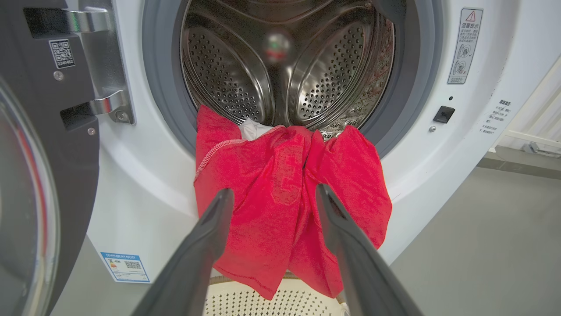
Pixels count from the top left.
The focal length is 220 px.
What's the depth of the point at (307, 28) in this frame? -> 464 millimeters
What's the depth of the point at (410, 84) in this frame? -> 251 millimeters
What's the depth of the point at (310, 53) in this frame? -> 500 millimeters
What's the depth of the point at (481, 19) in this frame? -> 209 millimeters
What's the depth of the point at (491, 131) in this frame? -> 271 millimeters
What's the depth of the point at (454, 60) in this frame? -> 232 millimeters
